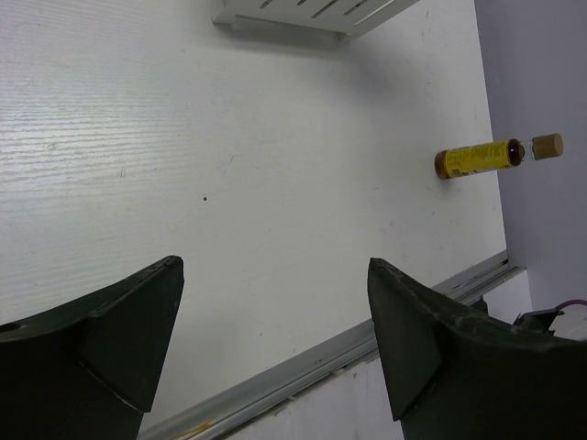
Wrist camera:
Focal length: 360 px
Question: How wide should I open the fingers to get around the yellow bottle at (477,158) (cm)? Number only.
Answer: 3.8

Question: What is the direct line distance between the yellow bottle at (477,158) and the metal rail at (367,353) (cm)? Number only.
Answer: 30.2

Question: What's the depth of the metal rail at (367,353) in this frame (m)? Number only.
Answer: 0.432

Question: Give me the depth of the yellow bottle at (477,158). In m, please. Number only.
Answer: 0.490

